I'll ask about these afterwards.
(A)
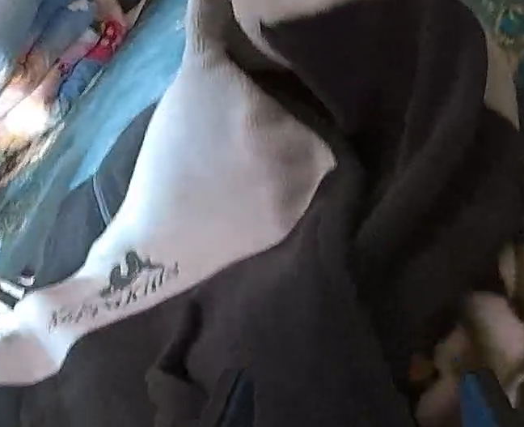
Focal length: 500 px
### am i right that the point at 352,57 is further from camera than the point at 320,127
nope

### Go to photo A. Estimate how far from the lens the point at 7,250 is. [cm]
75.1 cm

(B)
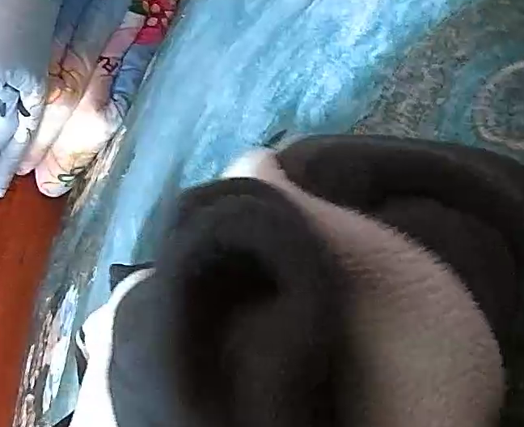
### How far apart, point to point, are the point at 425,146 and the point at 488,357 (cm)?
5.5 cm

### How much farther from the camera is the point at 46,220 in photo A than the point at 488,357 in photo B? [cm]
59.7 cm

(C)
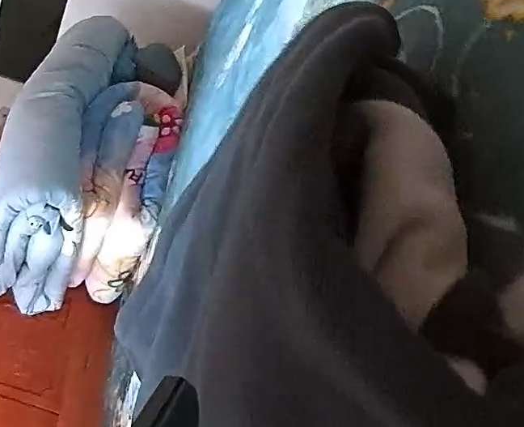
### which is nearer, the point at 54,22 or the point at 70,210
the point at 70,210

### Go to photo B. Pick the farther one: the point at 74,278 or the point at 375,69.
the point at 74,278

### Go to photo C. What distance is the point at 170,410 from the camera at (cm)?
10.1 cm

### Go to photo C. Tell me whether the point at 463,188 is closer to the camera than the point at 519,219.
nope

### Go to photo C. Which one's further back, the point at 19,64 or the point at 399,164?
the point at 19,64

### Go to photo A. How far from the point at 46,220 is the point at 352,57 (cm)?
60.4 cm

